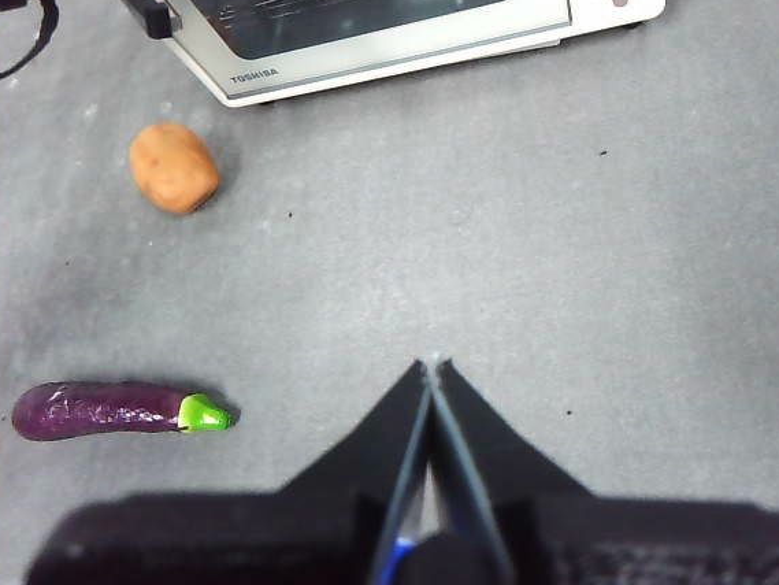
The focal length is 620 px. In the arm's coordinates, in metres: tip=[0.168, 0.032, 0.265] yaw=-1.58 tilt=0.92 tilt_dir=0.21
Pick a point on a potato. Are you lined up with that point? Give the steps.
Potato: pixel (174, 170)
Where the gripper would land, going straight down: (555, 518)
Offset right in the image ~ -0.268 m
Offset up in the image ~ 0.250 m
Image right, in the arm's axes = (cos(yaw), sin(yaw)) = (cos(-1.58), sin(-1.58)) = (-0.009, -1.000)
Image up, in the arm's axes = (-sin(yaw), cos(yaw)) = (1.000, -0.009)
Move = offset right * image right + offset up * image up = -0.268 * (-0.009, -1.000) + 0.250 * (1.000, -0.009) = (0.252, 0.266) m
Target = tip + move = (0.168, 0.032) + (0.252, 0.266) = (0.420, 0.298) m
Length of the move = sqrt(0.252**2 + 0.266**2) = 0.366 m
Lined up (within 0.02 m)? 0.366 >= 0.02, so no
